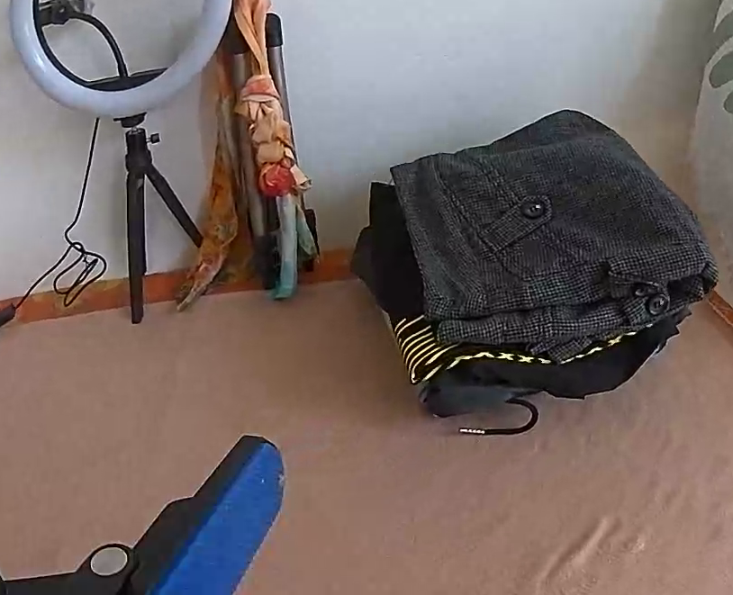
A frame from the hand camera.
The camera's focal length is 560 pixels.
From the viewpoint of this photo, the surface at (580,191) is 39 cm away.
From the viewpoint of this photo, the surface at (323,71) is 56 cm away.
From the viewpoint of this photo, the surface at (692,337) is 46 cm away.
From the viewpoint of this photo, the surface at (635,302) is 33 cm away.
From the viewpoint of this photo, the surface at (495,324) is 35 cm away.
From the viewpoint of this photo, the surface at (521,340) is 35 cm away.
